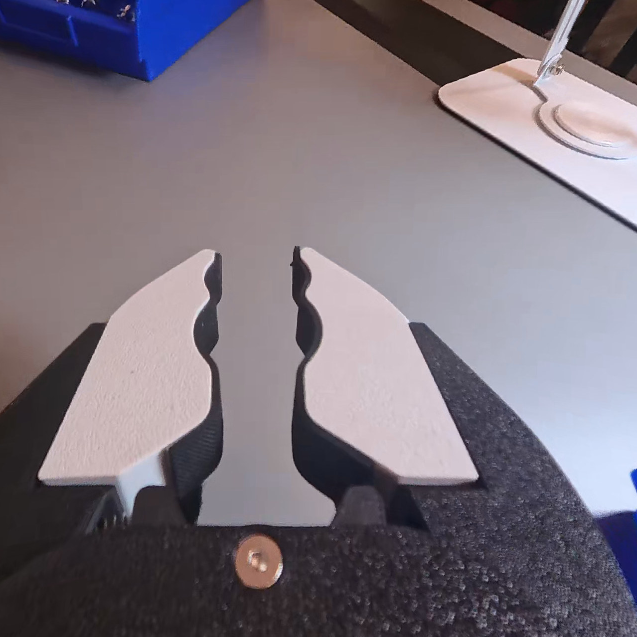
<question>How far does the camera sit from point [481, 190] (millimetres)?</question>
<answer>around 313 mm</answer>
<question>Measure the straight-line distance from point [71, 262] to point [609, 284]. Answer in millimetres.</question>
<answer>around 331 mm</answer>
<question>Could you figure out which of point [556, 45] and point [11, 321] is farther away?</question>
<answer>point [556, 45]</answer>
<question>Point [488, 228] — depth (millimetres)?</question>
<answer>around 291 mm</answer>
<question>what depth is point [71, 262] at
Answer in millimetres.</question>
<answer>around 215 mm</answer>
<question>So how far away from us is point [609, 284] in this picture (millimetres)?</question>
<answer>around 282 mm</answer>
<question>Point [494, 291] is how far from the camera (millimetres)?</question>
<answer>around 262 mm</answer>
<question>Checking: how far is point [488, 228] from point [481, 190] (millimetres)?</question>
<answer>around 41 mm</answer>
